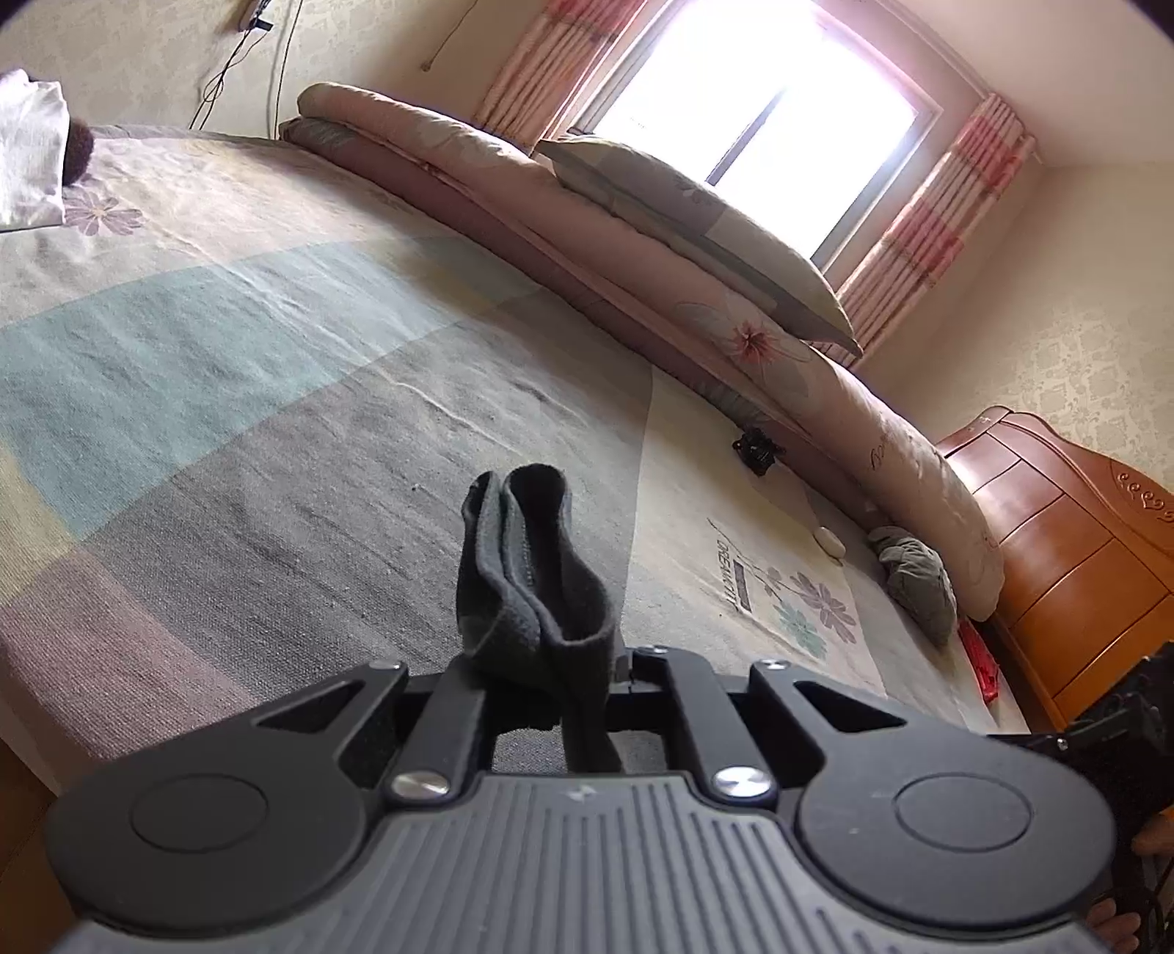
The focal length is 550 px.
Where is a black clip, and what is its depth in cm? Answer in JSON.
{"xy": [757, 449], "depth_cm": 80.5}
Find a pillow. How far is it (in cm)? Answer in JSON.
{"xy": [698, 234], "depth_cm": 88.5}
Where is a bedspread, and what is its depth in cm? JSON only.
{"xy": [293, 381], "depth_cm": 30.8}
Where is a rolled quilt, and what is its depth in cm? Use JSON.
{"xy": [806, 381], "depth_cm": 88.9}
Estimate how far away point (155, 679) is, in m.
0.14
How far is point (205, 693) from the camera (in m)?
0.15
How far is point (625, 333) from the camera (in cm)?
92.1
